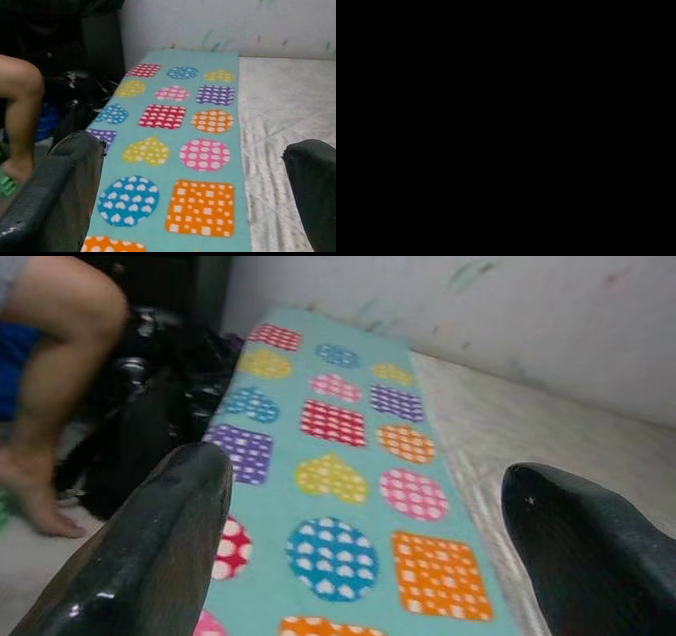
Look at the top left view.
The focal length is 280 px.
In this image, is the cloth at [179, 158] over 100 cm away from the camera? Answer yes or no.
no
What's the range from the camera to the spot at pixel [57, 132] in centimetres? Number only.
101.1
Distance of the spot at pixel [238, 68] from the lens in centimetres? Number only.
117.7
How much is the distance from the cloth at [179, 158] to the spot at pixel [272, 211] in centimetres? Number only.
25.4
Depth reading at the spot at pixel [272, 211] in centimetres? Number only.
56.4
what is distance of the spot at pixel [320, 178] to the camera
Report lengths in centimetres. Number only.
7.9
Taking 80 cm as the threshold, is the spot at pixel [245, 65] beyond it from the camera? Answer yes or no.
yes
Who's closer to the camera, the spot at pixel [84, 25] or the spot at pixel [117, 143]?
spot at pixel [117, 143]
